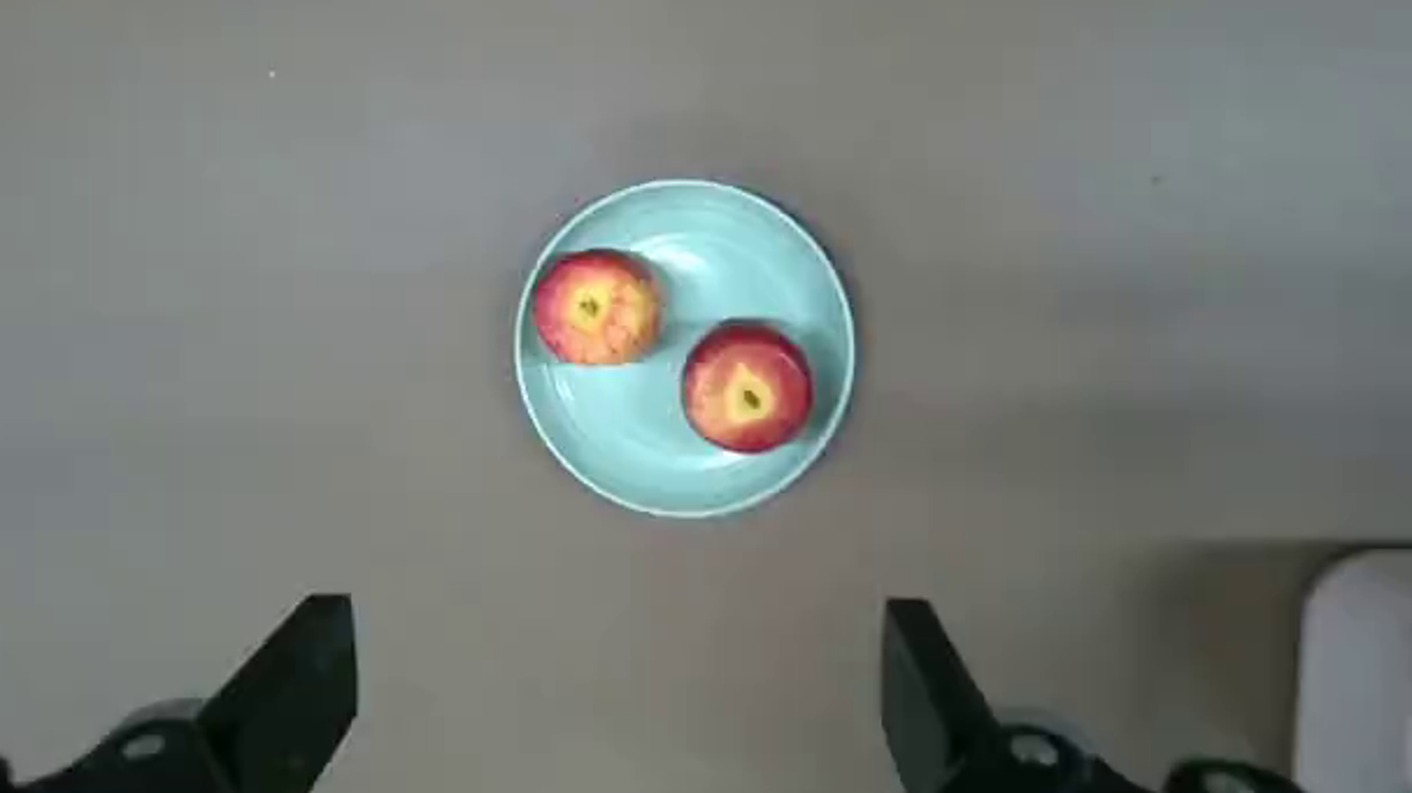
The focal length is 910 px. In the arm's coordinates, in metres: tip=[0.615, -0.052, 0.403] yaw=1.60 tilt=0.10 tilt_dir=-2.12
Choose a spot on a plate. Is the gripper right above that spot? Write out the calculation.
Plate: pixel (726, 254)
Where the gripper would land: (716, 369)
Offset right in the image ≈ 0.003 m
Offset up in the image ≈ 0.061 m
Image right, in the arm's axes = (cos(yaw), sin(yaw)) = (cos(1.60), sin(1.60)) = (-0.029, 1.000)
Image up, in the arm's axes = (-sin(yaw), cos(yaw)) = (-1.000, -0.029)
Move = offset right · image right + offset up · image up = 0.003 · (-0.029, 1.000) + 0.061 · (-1.000, -0.029) = (-0.061, 0.001) m
Goal = tip + move = (0.615, -0.052) + (-0.061, 0.001) = (0.554, -0.051) m
Length of the move = √((-0.061)² + 0.001²) = 0.061 m
Lined up (within 0.02 m)? 0.061 ≥ 0.02, so no
